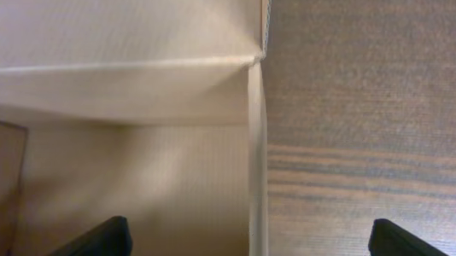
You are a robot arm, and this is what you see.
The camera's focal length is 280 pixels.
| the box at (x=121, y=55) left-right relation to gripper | left |
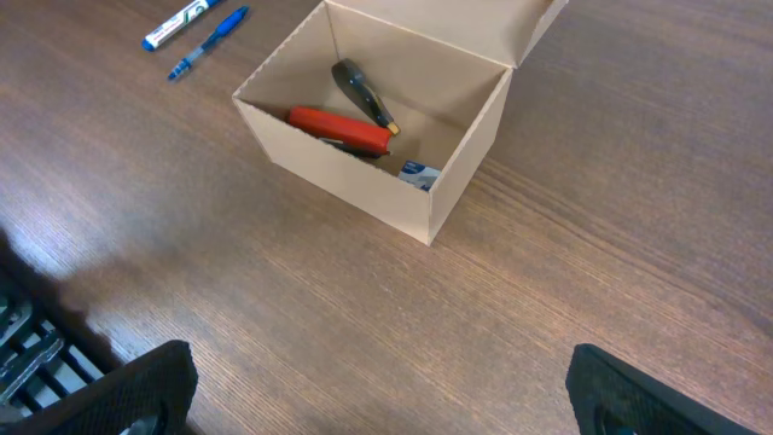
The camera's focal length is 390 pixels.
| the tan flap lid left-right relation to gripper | right |
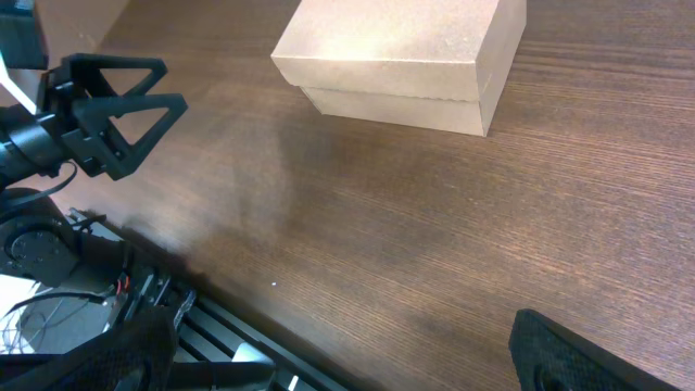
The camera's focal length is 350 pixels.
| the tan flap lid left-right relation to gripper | right |
